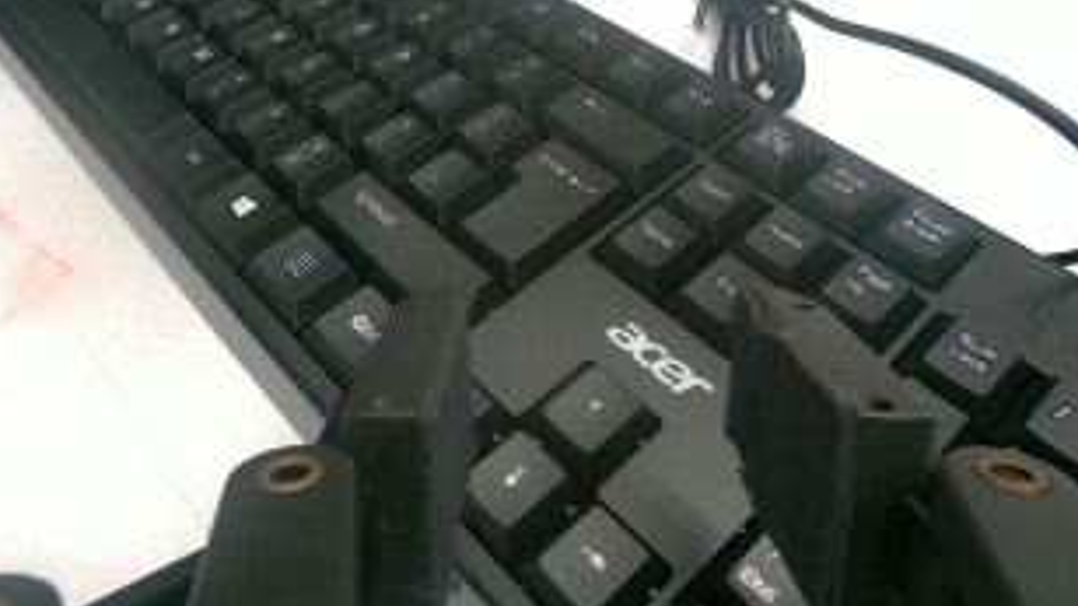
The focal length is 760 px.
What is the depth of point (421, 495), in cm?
7.1
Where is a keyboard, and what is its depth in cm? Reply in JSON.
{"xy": [383, 127], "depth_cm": 18.4}
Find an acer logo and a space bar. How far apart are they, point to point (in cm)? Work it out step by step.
Acer logo: pixel (652, 355), depth ≈ 14.6 cm
Space bar: pixel (124, 96), depth ≈ 20.2 cm
Difference across the image ≈ 14.7 cm
Depth difference = 20.2 - 14.6 = 5.6 cm
Straight-line distance = √(difference across the image² + depth difference²) = √(14.7² + 5.6²) = 15.7 cm
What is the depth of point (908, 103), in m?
0.218
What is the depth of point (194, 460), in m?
0.154
